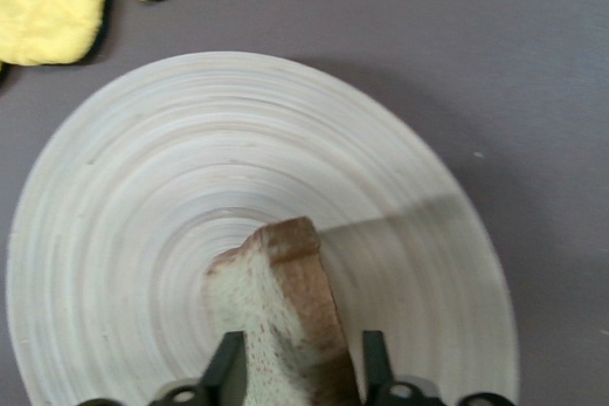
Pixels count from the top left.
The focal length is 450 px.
Prompt: Is the plate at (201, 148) rightward of where the gripper currently is?
Response: No.

Prompt: tcp to the plate along the approach axis, how far
Response: 4.0 inches.

Prompt: in gripper frame, up/down to the plate?
Response: Up 2.9 inches.

